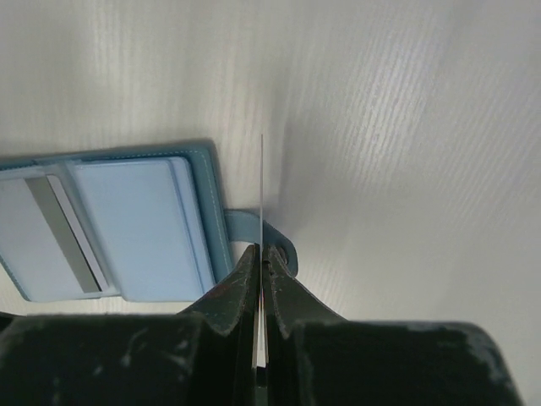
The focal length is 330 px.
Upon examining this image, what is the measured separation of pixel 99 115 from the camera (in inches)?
6.71

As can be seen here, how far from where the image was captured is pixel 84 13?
5.83 inches

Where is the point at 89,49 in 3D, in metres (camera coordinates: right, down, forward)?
(-0.086, -0.074, 0.155)

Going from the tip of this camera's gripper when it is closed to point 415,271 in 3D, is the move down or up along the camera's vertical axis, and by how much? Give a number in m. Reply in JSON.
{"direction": "down", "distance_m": 0.020}

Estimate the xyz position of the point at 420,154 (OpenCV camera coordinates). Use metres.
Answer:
(0.076, -0.026, 0.166)

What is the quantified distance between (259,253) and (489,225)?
13.7cm

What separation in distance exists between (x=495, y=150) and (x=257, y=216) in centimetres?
12.7

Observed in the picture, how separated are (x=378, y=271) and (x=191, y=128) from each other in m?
0.138

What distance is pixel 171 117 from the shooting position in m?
0.168

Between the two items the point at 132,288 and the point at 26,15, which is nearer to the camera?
the point at 26,15

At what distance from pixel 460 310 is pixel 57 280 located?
0.267 m

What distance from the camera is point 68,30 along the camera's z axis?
0.152 metres

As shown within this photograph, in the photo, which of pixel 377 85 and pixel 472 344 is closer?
pixel 472 344

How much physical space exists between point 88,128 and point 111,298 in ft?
0.406

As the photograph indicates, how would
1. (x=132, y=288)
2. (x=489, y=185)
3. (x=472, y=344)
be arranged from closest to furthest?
(x=472, y=344), (x=489, y=185), (x=132, y=288)

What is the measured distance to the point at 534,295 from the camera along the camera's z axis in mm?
203

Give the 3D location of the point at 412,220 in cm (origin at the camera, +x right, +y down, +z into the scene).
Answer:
(8.0, 0.8, 18.5)

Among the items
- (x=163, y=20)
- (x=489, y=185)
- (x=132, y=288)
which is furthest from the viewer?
(x=132, y=288)

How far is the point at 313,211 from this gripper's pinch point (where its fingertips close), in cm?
5.0

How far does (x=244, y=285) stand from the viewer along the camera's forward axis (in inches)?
3.73

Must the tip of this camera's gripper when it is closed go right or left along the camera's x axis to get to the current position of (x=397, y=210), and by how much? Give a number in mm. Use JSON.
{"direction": "right", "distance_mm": 74}

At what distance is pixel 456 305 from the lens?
21.2 cm

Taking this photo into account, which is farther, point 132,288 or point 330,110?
point 132,288

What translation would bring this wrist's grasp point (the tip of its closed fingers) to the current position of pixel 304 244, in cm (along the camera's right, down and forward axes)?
(2.4, 0.3, 4.9)

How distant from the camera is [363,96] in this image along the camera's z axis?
15.5cm

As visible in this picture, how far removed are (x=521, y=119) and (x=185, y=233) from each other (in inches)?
7.10

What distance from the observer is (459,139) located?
0.529ft
